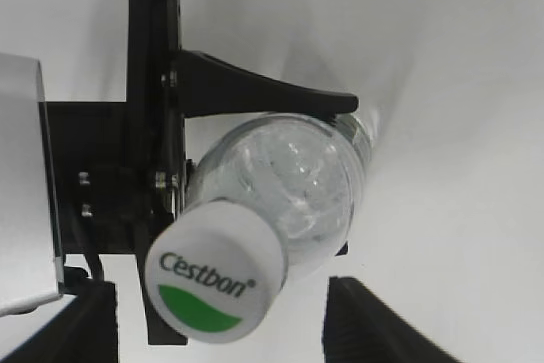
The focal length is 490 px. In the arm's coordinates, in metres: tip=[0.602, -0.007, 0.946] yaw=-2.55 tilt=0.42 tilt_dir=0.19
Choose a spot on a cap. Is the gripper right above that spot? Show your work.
Cap: pixel (215, 277)
Going straight down, the gripper lands at: (221, 316)
Gap right in the image ≈ -0.002 m
Gap up in the image ≈ 0.010 m
Image right, in the arm's axes = (cos(yaw), sin(yaw)) = (cos(-2.55), sin(-2.55)) = (-0.830, -0.558)
Image up, in the arm's axes = (-sin(yaw), cos(yaw)) = (0.558, -0.830)
Move = gap right × image right + gap up × image up = -0.002 × (-0.830, -0.558) + 0.010 × (0.558, -0.830) = (0.007, -0.007) m
Goal = tip + move = (0.602, -0.007) + (0.007, -0.007) = (0.609, -0.014) m
Distance to move = √(0.007² + (-0.007)²) = 0.010 m
Lined up (within 0.02 m)? 0.010 < 0.02, so yes
